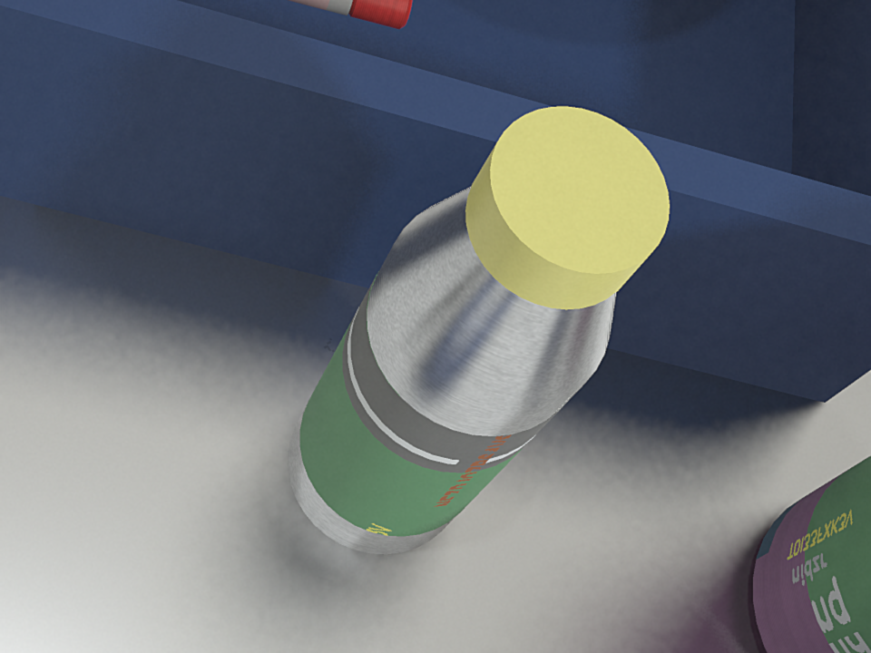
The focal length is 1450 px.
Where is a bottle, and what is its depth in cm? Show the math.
Location: (476, 330)
Opposite edges: (390, 251), (559, 409)
Span in pixels = √((559 - 390)² + (409 - 251)²) = 231 px
True span ≈ 4.2 cm
Distance = focal length × true span / span in pixels = 1450 × 4.2 / 231 = 26.4 cm
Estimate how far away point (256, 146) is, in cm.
31.2
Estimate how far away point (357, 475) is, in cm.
29.9
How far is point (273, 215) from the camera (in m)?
0.34
